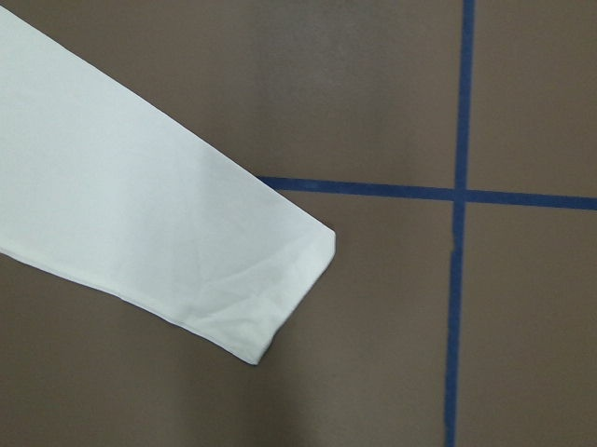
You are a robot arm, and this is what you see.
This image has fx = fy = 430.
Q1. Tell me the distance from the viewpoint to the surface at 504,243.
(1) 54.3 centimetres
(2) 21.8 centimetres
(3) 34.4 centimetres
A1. 3

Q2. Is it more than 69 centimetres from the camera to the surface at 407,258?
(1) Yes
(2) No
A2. 2

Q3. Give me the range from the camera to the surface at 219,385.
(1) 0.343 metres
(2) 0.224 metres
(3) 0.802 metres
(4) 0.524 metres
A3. 1

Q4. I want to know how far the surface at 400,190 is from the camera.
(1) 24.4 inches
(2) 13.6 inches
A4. 2

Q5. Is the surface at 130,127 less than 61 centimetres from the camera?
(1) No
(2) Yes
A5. 2

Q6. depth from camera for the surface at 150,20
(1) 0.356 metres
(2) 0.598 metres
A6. 1

